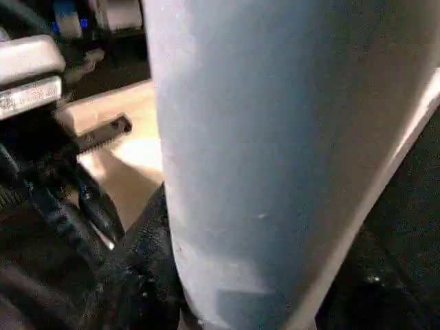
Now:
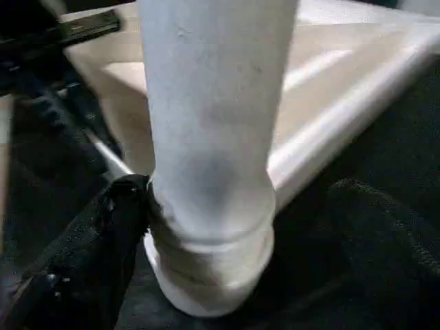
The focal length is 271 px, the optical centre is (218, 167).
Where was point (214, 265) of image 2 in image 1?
out of view
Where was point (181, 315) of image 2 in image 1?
out of view
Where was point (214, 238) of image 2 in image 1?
out of view
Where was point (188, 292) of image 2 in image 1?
out of view
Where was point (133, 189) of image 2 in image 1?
on the gripper
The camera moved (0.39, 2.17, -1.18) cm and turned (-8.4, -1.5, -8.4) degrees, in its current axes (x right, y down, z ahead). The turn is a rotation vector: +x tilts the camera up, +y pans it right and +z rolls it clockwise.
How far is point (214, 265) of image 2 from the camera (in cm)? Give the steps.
Same point in image 1: out of view, so can't triangulate
Depth by eye ≈ 8.2 cm
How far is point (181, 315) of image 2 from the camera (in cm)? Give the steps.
Same point in image 1: out of view, so can't triangulate
Depth by eye ≈ 13.9 cm
